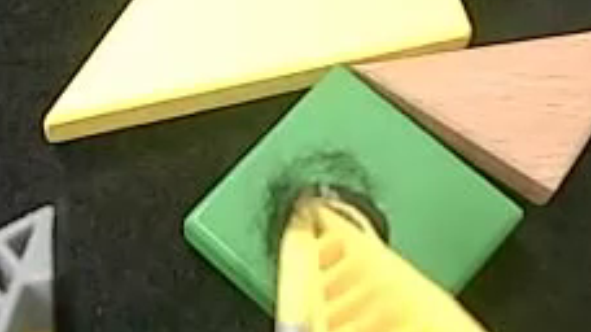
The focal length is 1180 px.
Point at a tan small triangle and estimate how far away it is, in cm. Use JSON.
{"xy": [519, 110], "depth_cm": 17.7}
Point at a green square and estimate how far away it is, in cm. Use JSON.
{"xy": [346, 136], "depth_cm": 17.2}
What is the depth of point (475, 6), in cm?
19.2
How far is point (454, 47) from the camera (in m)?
0.183
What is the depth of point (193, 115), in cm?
18.4
